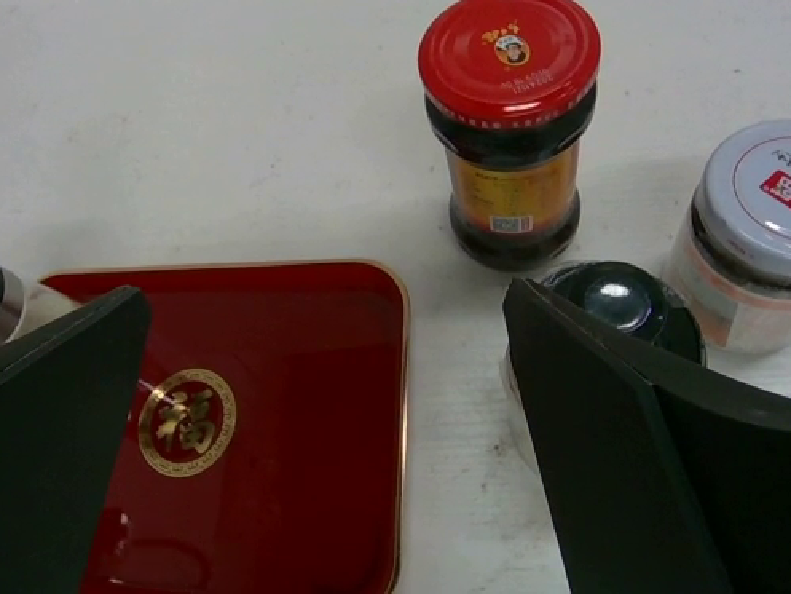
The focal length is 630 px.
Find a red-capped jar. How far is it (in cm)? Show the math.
Position in the image: (507, 59)
Edge pixels: (432, 128), (586, 128)
Apparent size = 586 − 432 = 154 px
True size ≈ 5.8 cm
Distance = focal length × true size ÷ apparent size = 630 × 5.8 ÷ 154 = 23.7 cm
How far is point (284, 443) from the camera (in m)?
0.309
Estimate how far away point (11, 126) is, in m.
0.490
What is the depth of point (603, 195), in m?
0.338
